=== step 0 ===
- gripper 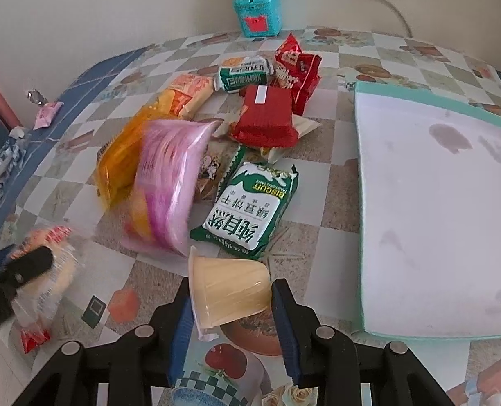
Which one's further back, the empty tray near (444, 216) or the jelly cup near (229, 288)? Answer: The empty tray
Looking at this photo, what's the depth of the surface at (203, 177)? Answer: ~19.8 centimeters
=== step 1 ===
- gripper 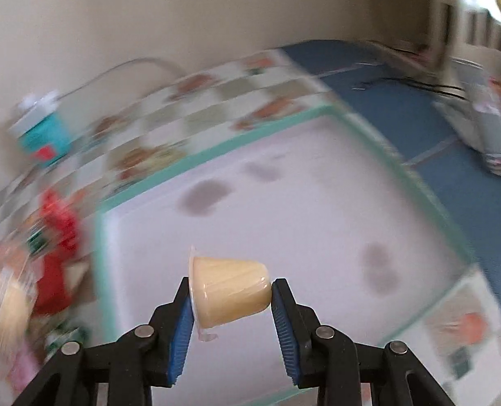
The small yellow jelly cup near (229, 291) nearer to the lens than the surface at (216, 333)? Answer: Yes
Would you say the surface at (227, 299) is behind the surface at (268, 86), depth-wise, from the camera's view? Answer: No
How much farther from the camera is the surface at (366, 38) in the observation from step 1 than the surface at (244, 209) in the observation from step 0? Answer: 30.0 centimeters
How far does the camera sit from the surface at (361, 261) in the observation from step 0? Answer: ~12.7 centimeters
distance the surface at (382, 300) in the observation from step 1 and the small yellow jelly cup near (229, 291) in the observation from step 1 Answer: ~13.5 centimeters
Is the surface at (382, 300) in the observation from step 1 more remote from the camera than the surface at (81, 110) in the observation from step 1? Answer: No
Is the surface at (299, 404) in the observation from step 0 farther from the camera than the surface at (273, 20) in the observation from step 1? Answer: No
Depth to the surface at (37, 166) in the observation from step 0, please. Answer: ~32.4 centimeters
